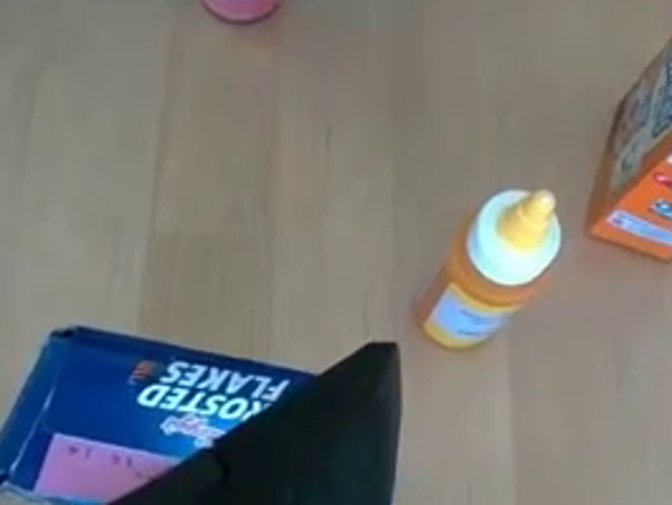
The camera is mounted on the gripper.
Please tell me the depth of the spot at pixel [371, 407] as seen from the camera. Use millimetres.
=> 90 millimetres
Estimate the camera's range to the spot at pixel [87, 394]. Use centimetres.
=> 19.7 centimetres
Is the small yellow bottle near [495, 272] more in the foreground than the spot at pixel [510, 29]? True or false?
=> true
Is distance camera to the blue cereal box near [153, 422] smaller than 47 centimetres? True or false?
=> true
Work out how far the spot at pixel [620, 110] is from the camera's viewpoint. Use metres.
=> 0.363 metres
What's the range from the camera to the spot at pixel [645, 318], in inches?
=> 13.4 inches
